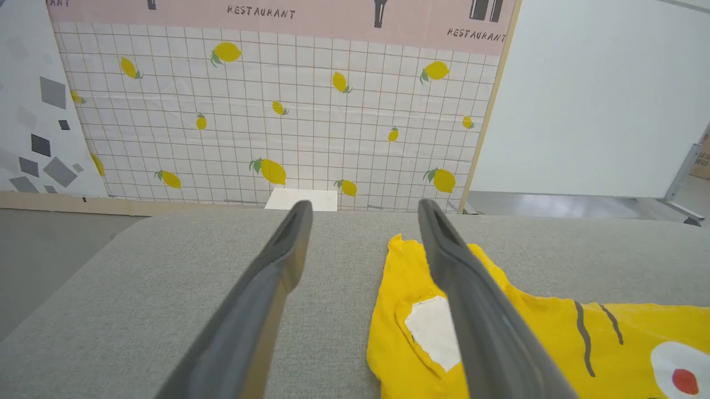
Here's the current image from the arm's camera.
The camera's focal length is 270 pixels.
Q: In this picture, how far from the camera is the point at x=229, y=263? (Unit: inches) Answer in a sentence.
A: The depth of the point at x=229, y=263 is 12.2 in.
Q: What's the depth of the point at x=262, y=101 in this frame? (Unit: inches) Answer in a sentence.
A: Relative to the camera, the point at x=262, y=101 sits at a depth of 31.4 in.
Q: Less than 16 in from the camera: is that where the point at x=640, y=18 is?
A: no
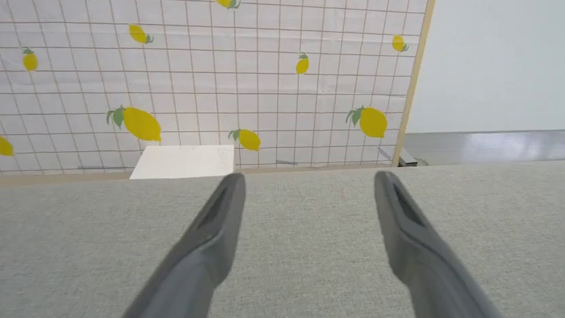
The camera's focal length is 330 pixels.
Q: In this picture, how far from the camera is the point at x=564, y=152? (Unit: inches) Answer in a sentence.
A: The depth of the point at x=564, y=152 is 49.0 in.
Q: What's the depth of the point at x=330, y=183 in this frame? (Unit: inches) Answer in a sentence.
A: Relative to the camera, the point at x=330, y=183 sits at a depth of 14.0 in.
Q: Less than 35 in from the camera: is that where the point at x=221, y=5 is?
A: yes
